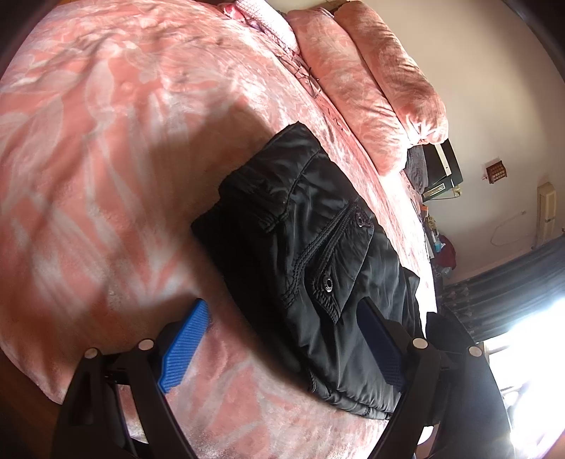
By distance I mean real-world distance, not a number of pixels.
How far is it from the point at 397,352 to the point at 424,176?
76.47 inches

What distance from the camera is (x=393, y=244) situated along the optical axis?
448mm

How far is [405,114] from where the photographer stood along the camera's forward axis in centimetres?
50.4

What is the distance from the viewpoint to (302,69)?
0.472m

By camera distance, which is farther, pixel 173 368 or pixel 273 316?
pixel 273 316

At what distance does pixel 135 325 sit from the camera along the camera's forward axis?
0.255ft

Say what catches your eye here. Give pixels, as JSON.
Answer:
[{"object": "pink bedspread", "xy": [88, 141]}]

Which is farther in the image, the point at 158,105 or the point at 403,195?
the point at 403,195

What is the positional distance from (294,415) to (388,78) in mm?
764

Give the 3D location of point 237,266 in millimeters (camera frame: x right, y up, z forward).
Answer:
(-26, -15, 122)

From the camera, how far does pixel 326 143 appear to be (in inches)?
13.93

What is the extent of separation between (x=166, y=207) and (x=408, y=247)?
68.1 cm

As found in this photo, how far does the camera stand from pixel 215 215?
119mm

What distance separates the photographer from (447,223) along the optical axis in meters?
1.923

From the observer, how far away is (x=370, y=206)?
1.299 ft

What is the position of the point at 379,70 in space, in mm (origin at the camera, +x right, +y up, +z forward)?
(290, 510, 456)

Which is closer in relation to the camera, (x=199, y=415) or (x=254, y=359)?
(x=199, y=415)

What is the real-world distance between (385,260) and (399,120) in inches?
22.84
